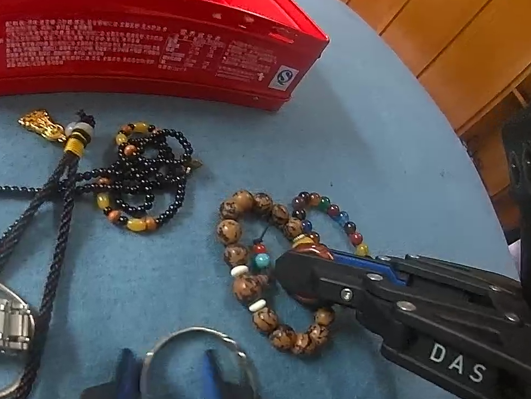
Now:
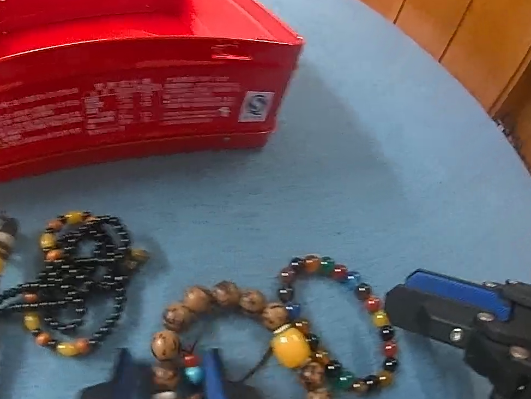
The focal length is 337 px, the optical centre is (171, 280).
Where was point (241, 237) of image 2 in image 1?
[266, 169]
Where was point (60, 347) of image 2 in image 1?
[130, 223]
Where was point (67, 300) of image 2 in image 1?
[137, 187]
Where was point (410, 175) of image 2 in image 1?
[383, 157]
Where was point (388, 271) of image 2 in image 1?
[365, 218]
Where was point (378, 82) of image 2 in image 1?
[364, 82]
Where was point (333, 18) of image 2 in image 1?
[331, 21]
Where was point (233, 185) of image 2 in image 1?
[258, 133]
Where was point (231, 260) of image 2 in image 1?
[260, 183]
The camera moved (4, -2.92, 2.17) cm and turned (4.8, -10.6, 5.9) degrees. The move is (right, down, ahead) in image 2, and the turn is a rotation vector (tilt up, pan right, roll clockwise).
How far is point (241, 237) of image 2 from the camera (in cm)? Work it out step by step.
Match in image 1: (266, 169)
Lens distortion: too large to triangulate
Depth by eye: about 11.6 cm
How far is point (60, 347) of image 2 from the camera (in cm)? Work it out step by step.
Match in image 1: (130, 223)
Lens distortion: too large to triangulate
Depth by eye: about 9.8 cm
